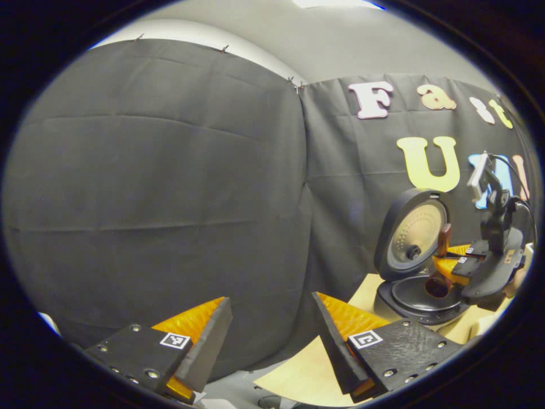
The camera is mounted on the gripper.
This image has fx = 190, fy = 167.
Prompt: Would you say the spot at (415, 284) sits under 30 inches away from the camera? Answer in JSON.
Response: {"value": true}

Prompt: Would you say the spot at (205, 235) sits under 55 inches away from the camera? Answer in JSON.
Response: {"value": true}

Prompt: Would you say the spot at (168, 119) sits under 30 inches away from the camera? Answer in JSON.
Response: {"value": true}

